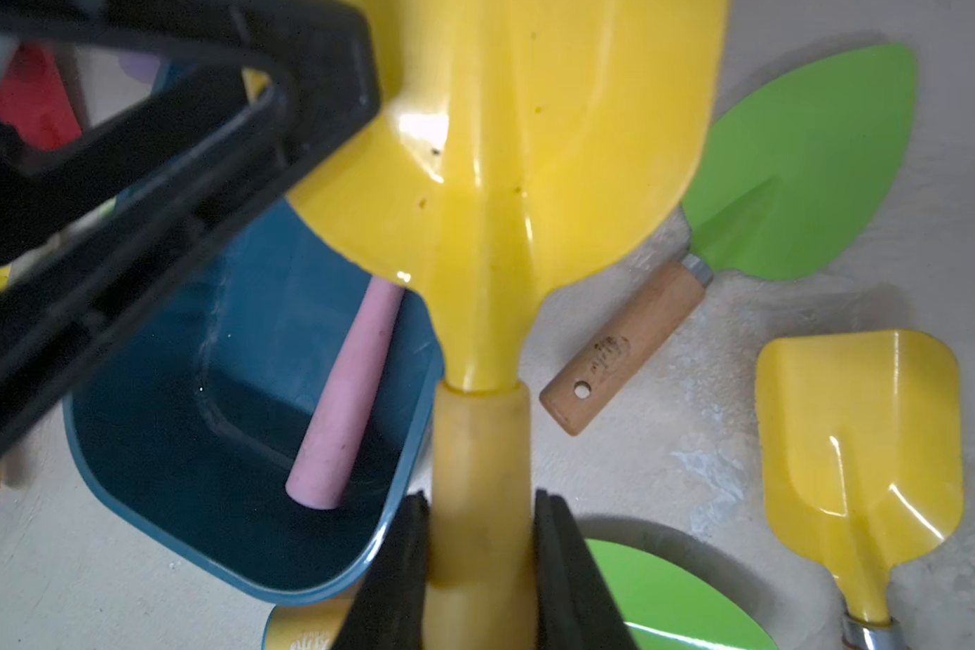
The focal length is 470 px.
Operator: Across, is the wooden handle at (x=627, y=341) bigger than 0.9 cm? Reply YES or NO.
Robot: YES
